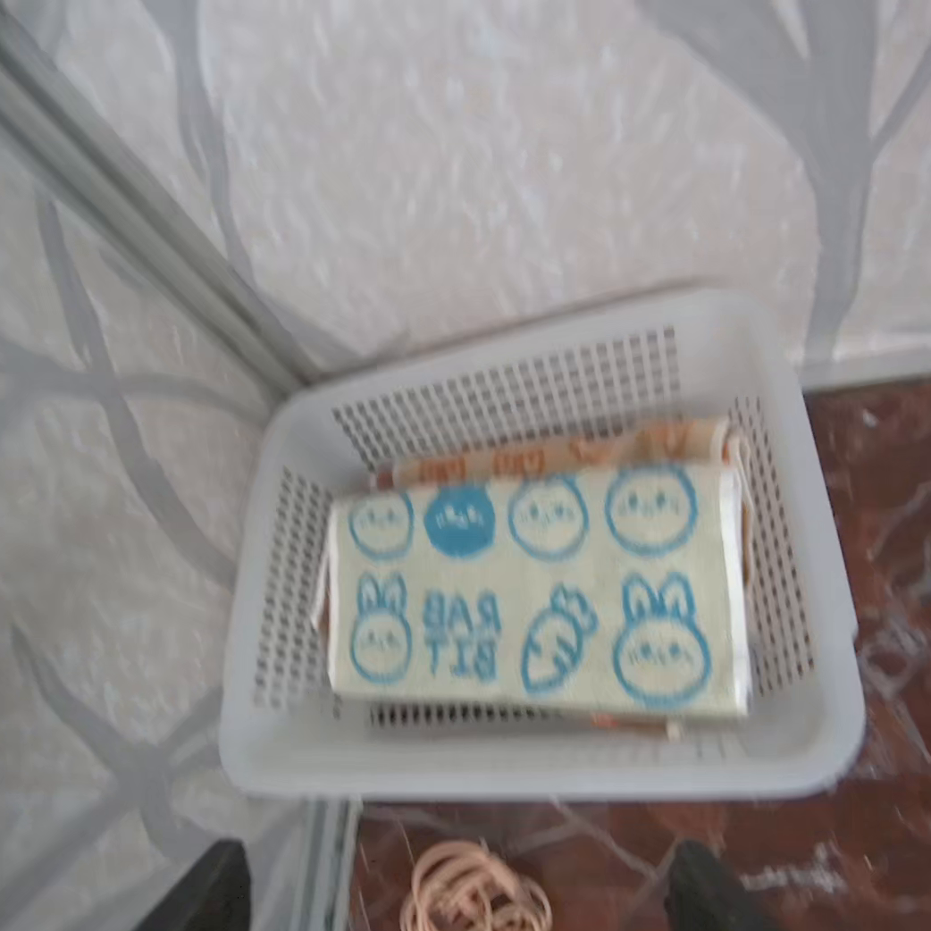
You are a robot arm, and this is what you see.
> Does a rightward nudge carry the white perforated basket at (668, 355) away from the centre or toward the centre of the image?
Away from the centre
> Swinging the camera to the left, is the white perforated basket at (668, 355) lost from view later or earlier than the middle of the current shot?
Earlier
